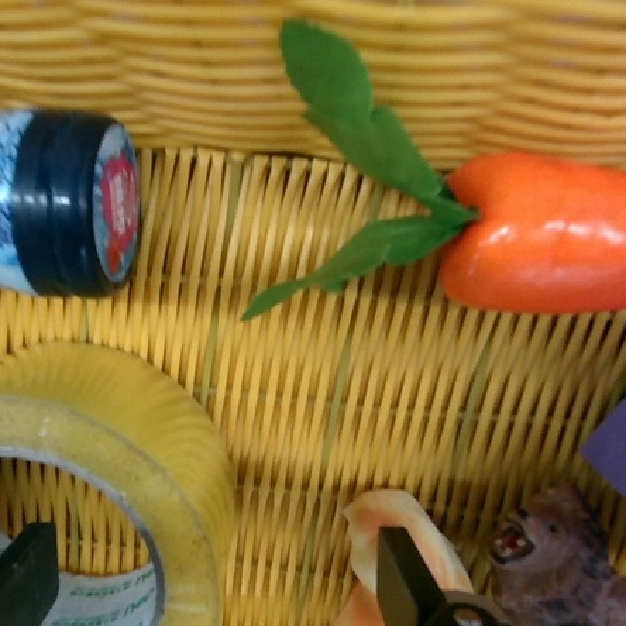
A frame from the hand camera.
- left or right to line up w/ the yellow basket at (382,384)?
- right
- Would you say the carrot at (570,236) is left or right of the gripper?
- right
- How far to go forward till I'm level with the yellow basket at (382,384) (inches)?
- 0.9 inches
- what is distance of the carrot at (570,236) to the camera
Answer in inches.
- 5.1 inches
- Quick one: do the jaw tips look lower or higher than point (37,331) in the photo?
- lower
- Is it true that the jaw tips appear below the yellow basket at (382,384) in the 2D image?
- yes
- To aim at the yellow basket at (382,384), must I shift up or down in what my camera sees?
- up
